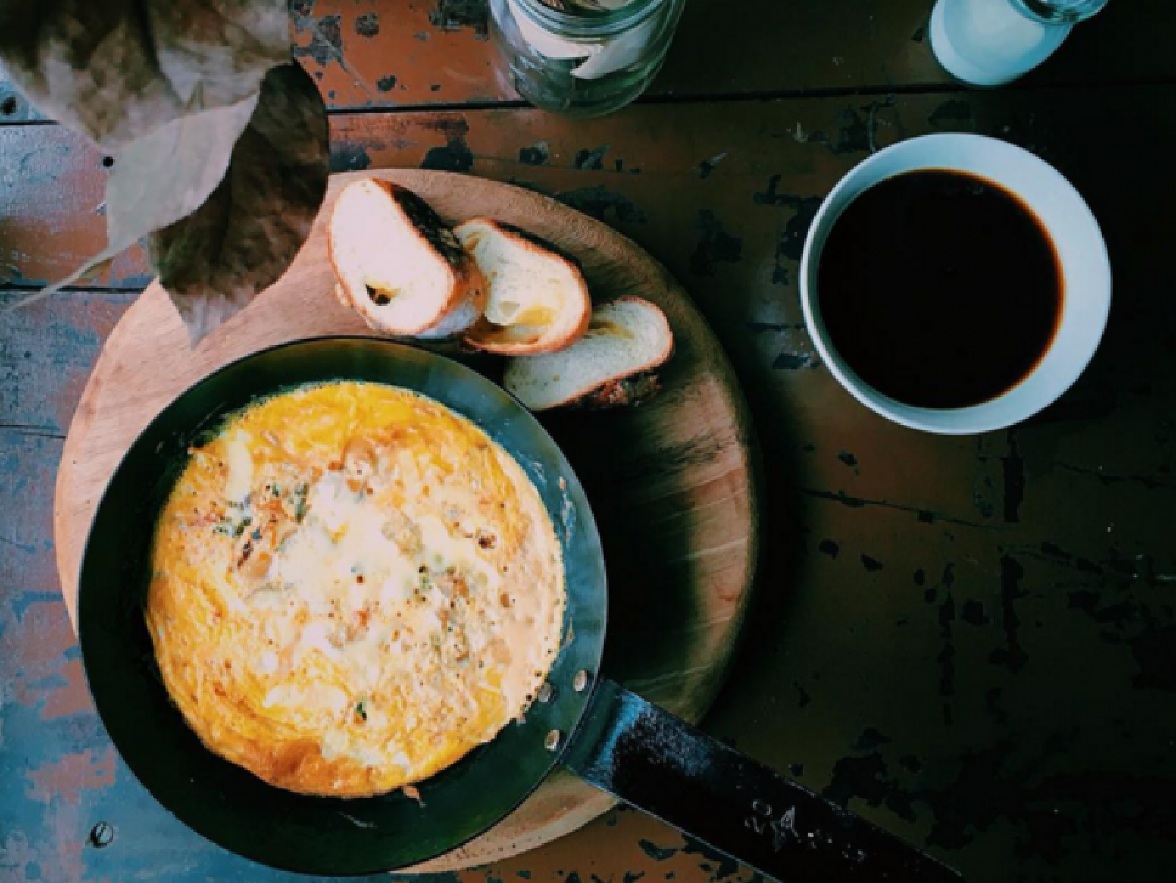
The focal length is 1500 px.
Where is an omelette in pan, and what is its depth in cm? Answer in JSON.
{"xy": [352, 588], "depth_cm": 57.6}
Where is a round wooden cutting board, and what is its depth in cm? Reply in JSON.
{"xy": [613, 453], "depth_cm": 58.9}
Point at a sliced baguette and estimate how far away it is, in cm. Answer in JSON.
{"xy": [599, 362], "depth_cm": 57.4}
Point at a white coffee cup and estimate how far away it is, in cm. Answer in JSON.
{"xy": [1070, 259], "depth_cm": 56.8}
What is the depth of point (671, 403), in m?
0.589
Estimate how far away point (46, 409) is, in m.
0.640
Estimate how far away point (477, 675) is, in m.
0.578
